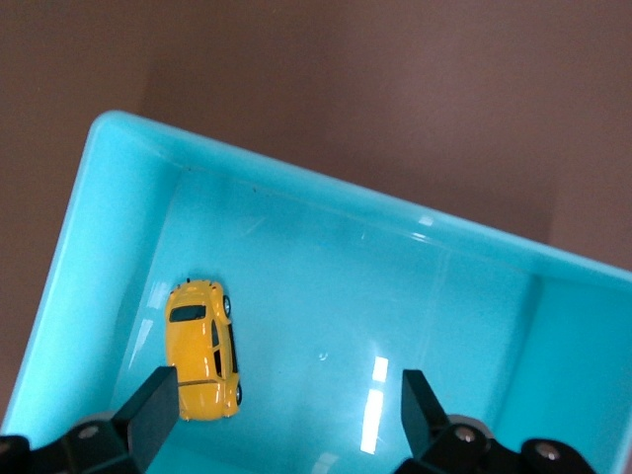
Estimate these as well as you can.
### Robot, is the yellow beetle car at <198, 338> under 0.08 m from your finger tips? Answer yes or no.
No

